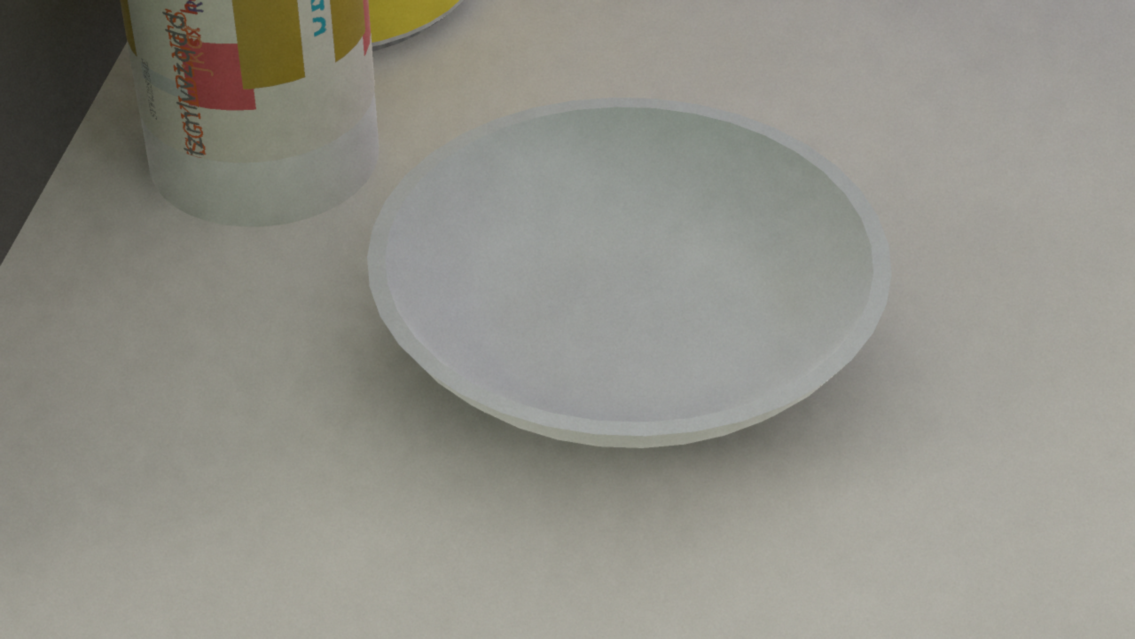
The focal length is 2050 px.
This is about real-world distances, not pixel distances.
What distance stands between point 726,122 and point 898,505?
0.270 ft

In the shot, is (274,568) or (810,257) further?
(810,257)

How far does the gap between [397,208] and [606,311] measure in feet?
0.132

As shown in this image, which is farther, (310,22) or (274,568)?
(310,22)

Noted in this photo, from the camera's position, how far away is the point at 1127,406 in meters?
0.346

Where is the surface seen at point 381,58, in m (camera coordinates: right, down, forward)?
(-0.038, -0.054, 0.422)

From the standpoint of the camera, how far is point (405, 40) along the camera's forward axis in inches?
16.80

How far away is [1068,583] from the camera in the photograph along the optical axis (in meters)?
0.317

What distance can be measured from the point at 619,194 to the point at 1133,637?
4.86 inches

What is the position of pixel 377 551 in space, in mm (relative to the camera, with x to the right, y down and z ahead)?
(-30, 36, 322)

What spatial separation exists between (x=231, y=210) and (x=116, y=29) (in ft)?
0.209

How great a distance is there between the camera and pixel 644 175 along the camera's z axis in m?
0.377

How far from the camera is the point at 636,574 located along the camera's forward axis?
31.8 centimetres

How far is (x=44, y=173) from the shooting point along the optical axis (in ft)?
1.277

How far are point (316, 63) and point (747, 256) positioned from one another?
84mm

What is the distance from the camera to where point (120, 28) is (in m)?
0.421

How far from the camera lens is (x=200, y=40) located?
1.161 ft

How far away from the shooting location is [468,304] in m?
0.357

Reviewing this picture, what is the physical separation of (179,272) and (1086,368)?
0.161m

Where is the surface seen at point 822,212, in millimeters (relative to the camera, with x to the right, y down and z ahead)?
(45, -19, 360)
